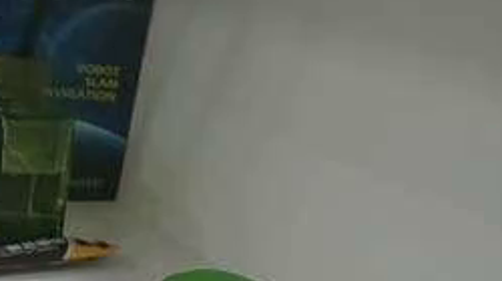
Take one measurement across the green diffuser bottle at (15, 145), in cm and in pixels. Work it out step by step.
Real size ≈ 11.3 cm
Edges: (6, 243), (24, 57)
Size in the image = √((24 - 6)² + (243 - 57)²) = 187 px
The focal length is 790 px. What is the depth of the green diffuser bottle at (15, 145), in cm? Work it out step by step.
Distance from the camera = focal length × real size / size in the image = 790 × 11.3 / 187 = 47.7 cm
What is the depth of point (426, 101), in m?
0.369
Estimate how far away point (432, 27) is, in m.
0.363
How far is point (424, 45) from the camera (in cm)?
36.8
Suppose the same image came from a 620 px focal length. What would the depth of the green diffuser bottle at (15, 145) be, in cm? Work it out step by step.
Distance from the camera = focal length × real size / size in the image = 620 × 11.3 / 187 = 37.5 cm
